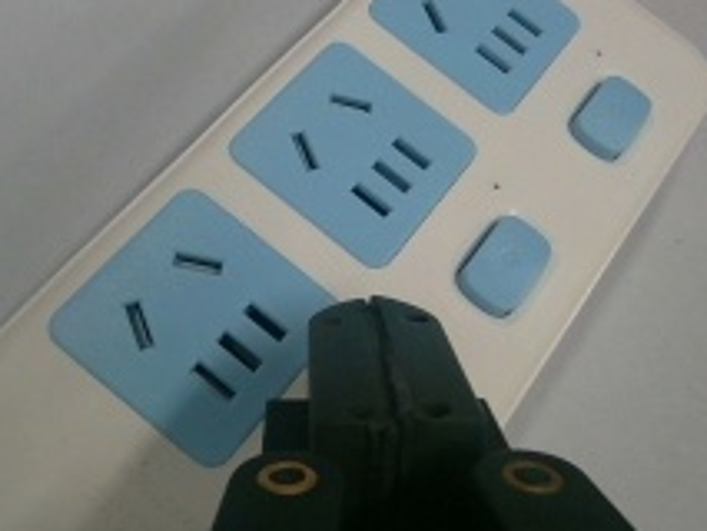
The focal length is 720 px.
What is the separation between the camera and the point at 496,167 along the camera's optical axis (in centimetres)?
13.7

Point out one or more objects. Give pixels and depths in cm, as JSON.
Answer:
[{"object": "power strip", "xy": [330, 217], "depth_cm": 12.5}]

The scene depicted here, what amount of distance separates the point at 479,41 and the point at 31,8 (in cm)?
9.8

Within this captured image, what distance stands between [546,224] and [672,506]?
6.8 cm

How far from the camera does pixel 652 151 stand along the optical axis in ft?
0.485

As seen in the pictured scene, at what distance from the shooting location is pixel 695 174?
187 mm

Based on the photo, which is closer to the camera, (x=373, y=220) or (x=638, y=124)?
(x=373, y=220)

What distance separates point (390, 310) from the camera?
10.9cm

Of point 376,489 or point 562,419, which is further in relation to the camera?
point 562,419

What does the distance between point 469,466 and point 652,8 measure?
17.2 cm

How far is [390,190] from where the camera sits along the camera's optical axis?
0.130 m

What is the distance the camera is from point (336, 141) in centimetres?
13.1

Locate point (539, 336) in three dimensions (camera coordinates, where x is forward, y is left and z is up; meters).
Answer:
(0.127, -0.032, -0.013)

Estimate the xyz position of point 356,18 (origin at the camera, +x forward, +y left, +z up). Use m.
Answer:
(0.143, 0.000, 0.047)

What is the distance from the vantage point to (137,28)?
165mm

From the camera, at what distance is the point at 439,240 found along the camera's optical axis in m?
0.128

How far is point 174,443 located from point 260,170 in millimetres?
48
